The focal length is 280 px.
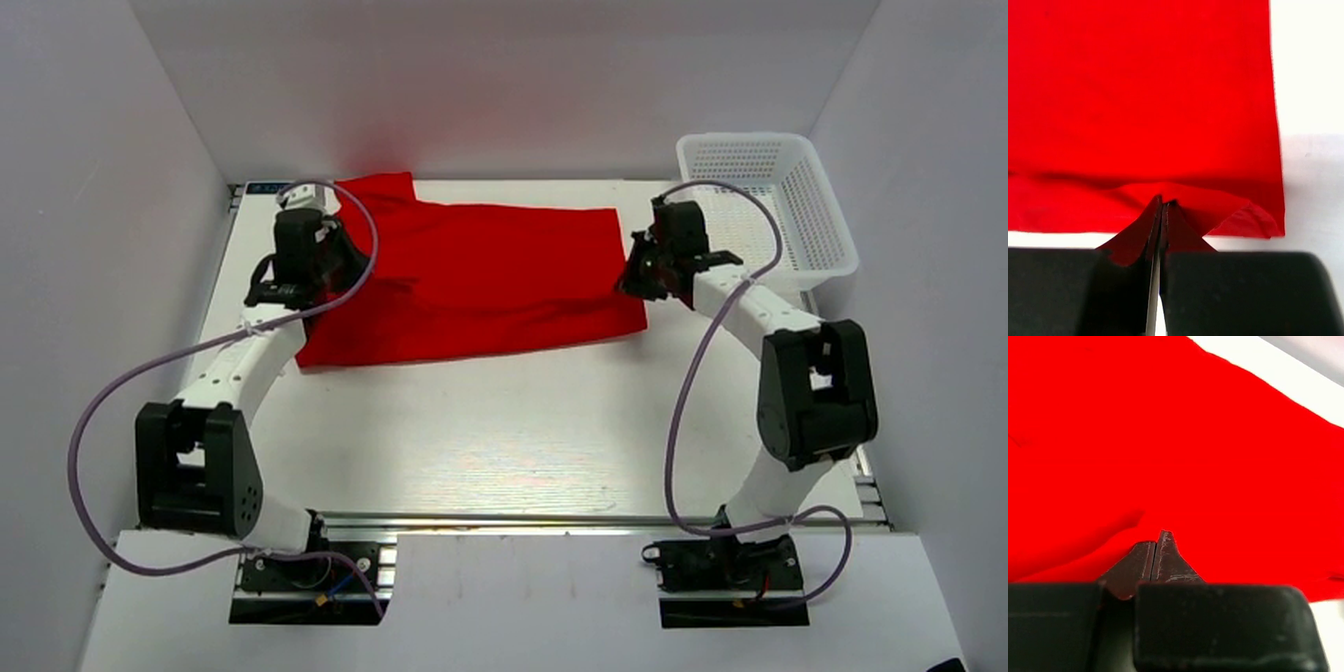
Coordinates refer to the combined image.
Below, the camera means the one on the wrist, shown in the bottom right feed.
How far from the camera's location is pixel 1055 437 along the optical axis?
0.286 metres

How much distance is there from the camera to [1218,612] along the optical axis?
0.032 meters

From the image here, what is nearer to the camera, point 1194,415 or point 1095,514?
point 1095,514

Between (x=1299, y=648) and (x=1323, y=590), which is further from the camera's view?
(x=1323, y=590)

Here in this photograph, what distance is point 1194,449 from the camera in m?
0.363

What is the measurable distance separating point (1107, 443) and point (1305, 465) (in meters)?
0.326

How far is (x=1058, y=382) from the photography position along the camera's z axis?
0.956ft

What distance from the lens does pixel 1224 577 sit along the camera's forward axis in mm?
364

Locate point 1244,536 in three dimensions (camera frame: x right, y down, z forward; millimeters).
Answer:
(96, 45, 386)

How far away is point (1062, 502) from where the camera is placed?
0.277 meters

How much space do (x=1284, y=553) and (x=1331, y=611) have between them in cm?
14.6

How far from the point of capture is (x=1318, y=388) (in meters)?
0.499

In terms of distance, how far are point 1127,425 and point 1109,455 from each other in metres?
0.044

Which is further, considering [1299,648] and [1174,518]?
[1174,518]

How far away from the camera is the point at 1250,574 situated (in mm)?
384

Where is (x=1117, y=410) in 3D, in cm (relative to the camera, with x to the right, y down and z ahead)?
(-6.8, -10.9, 31.9)

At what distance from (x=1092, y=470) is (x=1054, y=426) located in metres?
0.059
